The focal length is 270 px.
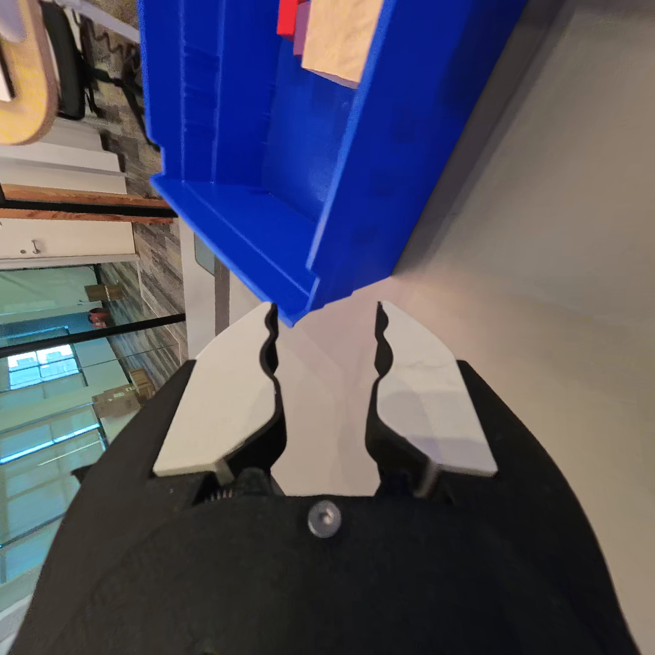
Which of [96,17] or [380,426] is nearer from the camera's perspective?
[380,426]

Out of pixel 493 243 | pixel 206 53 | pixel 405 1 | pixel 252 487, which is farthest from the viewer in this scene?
pixel 206 53

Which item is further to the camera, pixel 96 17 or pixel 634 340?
pixel 96 17

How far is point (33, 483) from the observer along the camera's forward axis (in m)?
4.285

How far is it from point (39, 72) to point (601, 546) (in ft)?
1.495

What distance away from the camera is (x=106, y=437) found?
498.2 centimetres

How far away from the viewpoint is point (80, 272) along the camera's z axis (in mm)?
4976

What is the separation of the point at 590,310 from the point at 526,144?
89 mm

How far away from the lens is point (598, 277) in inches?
5.19

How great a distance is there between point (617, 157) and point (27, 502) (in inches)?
260.85

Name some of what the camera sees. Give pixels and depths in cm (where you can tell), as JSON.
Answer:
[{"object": "purple cube", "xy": [300, 33]}, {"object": "motion-blurred blue plastic bin", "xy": [248, 148], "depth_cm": 26.9}, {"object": "pale wooden block", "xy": [340, 39], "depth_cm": 15.6}, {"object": "small red cube", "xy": [288, 17], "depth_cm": 19.6}]

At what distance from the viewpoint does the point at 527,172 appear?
0.464 ft

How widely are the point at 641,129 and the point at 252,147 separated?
0.273 m

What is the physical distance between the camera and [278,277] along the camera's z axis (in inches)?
7.56

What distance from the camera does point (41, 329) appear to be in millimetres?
4679

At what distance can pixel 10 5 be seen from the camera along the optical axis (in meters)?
0.163

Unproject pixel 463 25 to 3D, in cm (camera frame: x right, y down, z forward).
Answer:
(5.3, -11.7, 10.7)

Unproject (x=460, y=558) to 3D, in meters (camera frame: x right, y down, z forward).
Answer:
(0.021, 0.037, 0.044)
